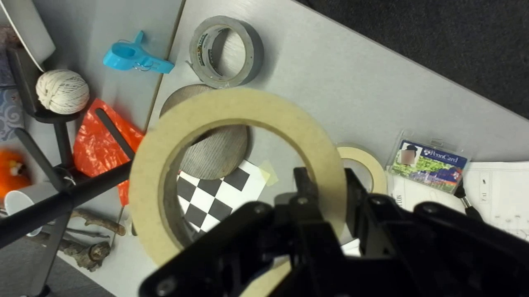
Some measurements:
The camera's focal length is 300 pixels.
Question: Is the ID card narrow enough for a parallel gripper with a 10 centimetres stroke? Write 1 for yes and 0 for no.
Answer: 1

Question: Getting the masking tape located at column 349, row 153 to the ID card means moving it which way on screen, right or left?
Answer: right

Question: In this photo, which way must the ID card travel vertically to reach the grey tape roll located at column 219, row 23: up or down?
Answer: up

